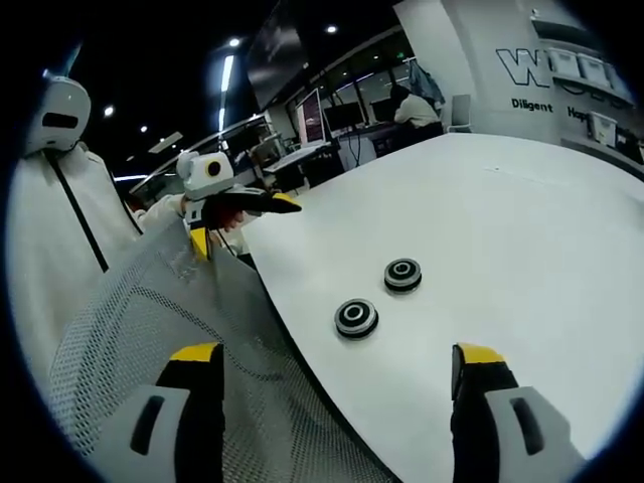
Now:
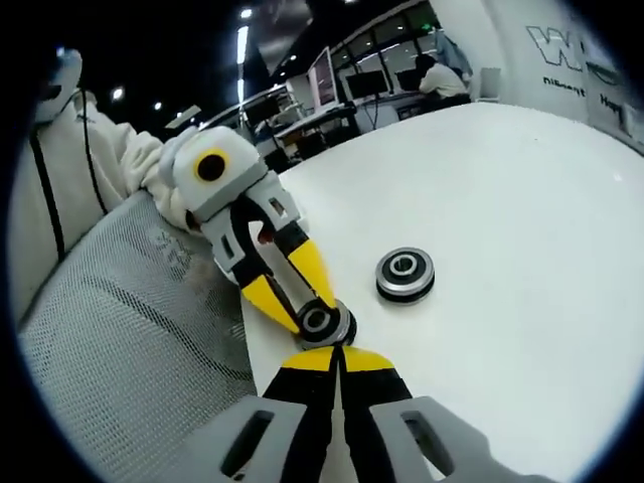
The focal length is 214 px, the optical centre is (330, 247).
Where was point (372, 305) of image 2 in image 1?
[384, 296]
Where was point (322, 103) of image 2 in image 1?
[309, 140]
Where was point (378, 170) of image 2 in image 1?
[369, 204]
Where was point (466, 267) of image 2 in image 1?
[441, 267]
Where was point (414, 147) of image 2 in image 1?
[395, 183]
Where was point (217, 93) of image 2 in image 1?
[200, 120]
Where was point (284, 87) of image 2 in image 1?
[262, 116]
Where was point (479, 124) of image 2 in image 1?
[449, 157]
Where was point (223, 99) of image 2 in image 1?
[207, 126]
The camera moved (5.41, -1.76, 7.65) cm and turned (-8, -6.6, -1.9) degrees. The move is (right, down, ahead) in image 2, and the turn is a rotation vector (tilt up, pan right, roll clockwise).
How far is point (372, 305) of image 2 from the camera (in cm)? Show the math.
In image 1: (384, 296)
Lens distortion: small
Corrected for the turn = (384, 296) rotated by (8, 6.6, 1.9) degrees = (408, 269)
Disparity in x = 408 - 372 = 36 px
Pixels from centre = 408 - 330 = 78 px
Depth = (focal length * move right - pixels from centre * move ahead) / disparity = (214 * 5.41 - 78 * 7.65) / 36 = (1157.74 - 596.7) / 36 = 561.04 / 36 = 15.6 cm
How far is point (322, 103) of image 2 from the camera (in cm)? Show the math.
In image 1: (309, 140)
Lens distortion: too large to triangulate
Depth by eye ≈ 74.1 cm
